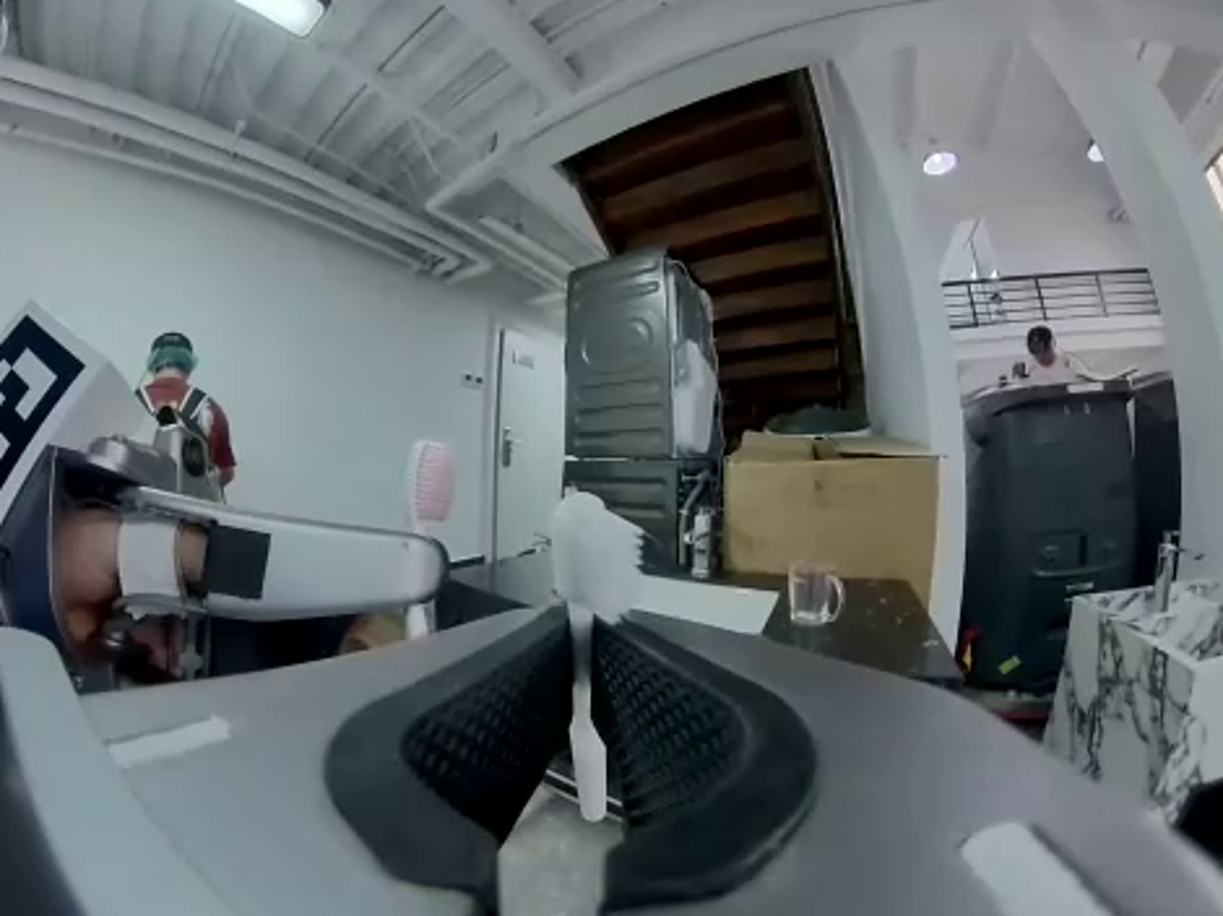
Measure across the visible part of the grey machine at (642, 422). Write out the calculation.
Actual span ≈ 108.9 cm
Edge pixels: (642, 253), (642, 529)
Span in pixels = 529 − 253 = 276 px
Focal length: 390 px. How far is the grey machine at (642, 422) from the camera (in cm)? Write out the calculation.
Depth = focal length × actual span / span in pixels = 390 × 108.9 / 276 = 153.9 cm
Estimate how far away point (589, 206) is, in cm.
214.9
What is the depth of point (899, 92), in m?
1.169
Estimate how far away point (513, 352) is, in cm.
349.6
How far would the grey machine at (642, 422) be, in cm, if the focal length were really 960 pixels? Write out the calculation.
Depth = focal length × actual span / span in pixels = 960 × 108.9 / 276 = 378.8 cm
